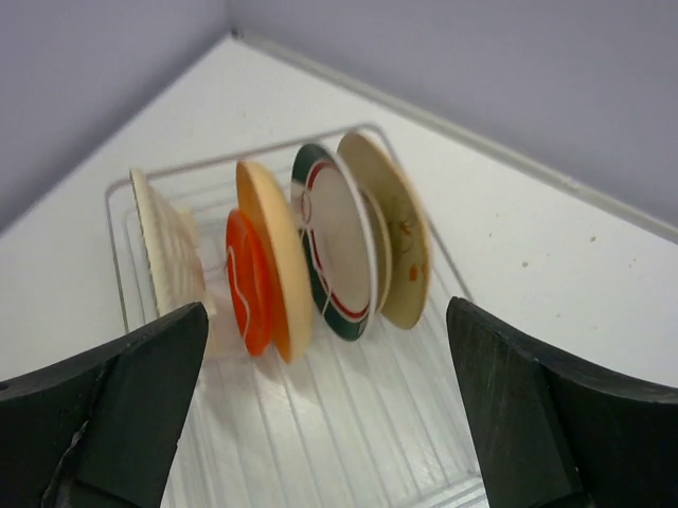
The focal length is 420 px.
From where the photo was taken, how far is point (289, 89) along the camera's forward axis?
655mm

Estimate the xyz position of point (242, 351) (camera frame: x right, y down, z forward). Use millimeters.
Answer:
(-109, 105, 462)

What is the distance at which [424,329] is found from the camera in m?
0.491

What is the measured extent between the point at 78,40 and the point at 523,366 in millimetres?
628

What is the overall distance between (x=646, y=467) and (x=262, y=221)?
29.4cm

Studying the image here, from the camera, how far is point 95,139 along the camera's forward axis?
0.599m

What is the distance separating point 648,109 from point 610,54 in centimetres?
8.6

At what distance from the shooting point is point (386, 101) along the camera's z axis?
0.664m

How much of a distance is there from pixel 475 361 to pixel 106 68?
637mm

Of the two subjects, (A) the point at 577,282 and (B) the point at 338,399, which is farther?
(A) the point at 577,282

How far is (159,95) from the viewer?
2.194 ft

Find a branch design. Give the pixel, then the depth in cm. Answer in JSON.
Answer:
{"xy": [402, 238], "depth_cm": 36.2}

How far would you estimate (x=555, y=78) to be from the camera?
0.518 meters

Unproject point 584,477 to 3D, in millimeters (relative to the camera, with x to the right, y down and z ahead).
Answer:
(40, 36, 68)

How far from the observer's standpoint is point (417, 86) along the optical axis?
0.634 metres

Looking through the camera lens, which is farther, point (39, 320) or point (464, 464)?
point (39, 320)

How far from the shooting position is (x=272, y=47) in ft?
2.298

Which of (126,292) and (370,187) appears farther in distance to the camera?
(126,292)
